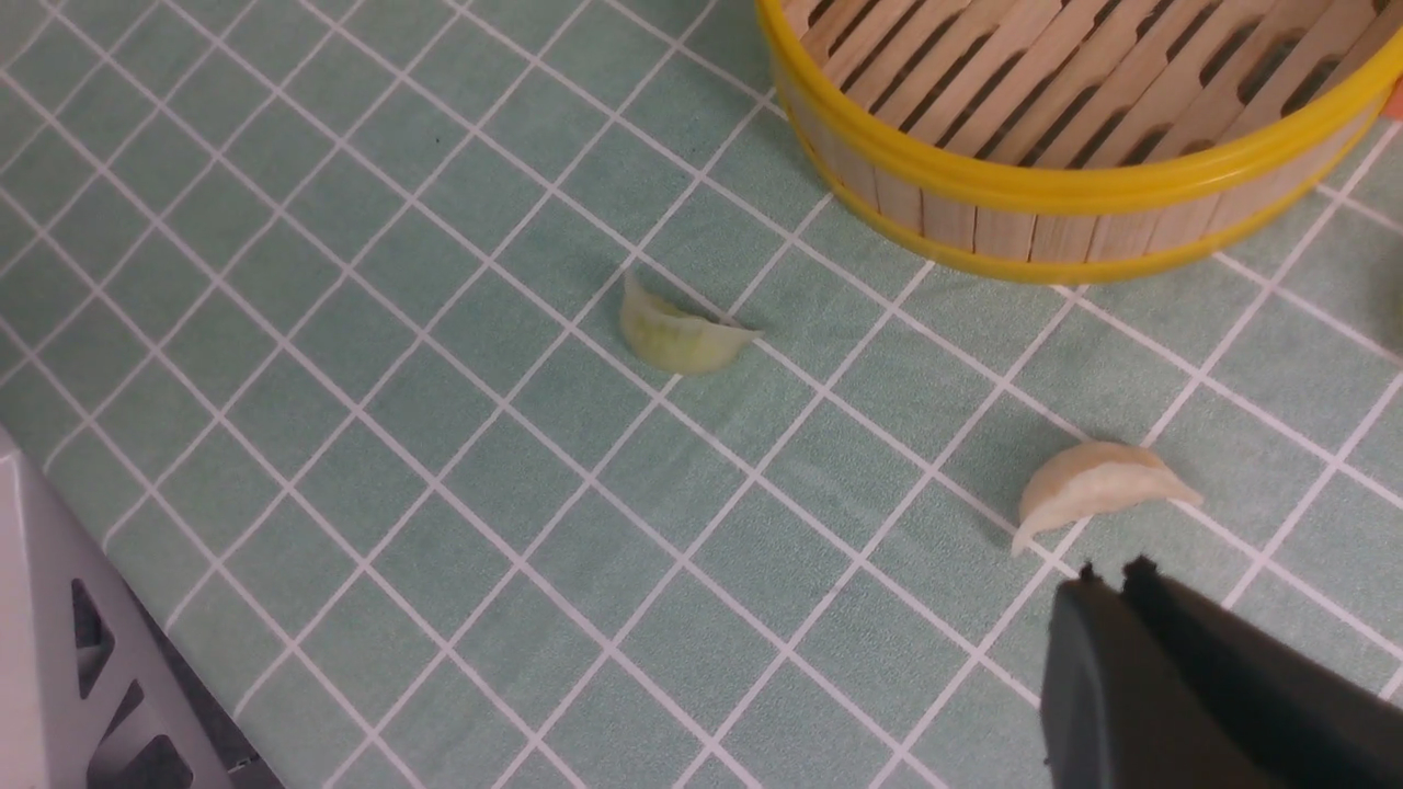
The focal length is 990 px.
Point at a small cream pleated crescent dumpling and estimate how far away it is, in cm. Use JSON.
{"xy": [1098, 478], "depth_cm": 30.8}
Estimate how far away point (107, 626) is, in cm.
49.6
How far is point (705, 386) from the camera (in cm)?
37.2
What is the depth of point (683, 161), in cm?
40.1
